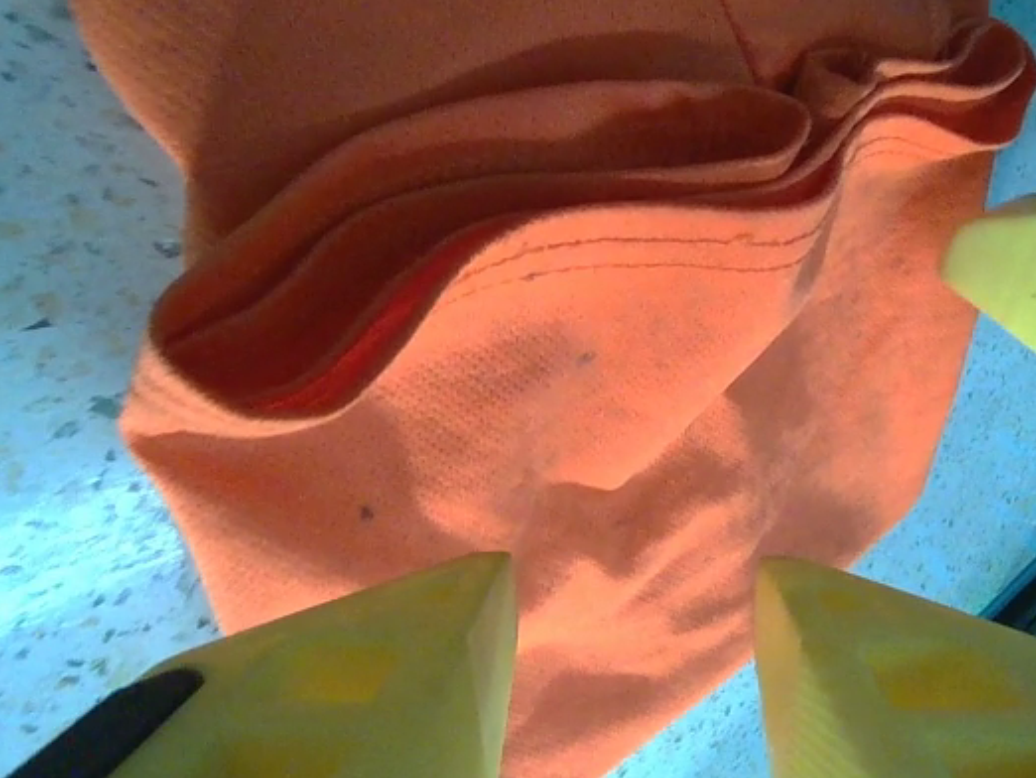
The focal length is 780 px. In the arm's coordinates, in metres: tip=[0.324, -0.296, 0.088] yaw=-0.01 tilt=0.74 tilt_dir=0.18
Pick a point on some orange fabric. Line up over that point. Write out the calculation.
Orange fabric: pixel (580, 145)
Spot straight below the gripper: (422, 431)
Offset right in the image ≈ 0.032 m
Offset up in the image ≈ 0.046 m
Image right, in the arm's axes = (cos(yaw), sin(yaw)) = (cos(-0.01), sin(-0.01)) = (1.000, -0.010)
Image up, in the arm's axes = (-sin(yaw), cos(yaw)) = (0.010, 1.000)
Move = offset right * image right + offset up * image up = 0.032 * (1.000, -0.010) + 0.046 * (0.010, 1.000) = (0.032, 0.046) m
New position = tip + move = (0.324, -0.296) + (0.032, 0.046) = (0.356, -0.250) m
Distance to move = sqrt(0.032^2 + 0.046^2) = 0.056 m
Already lined up (within 0.02 m)? 0.056 >= 0.02, so no
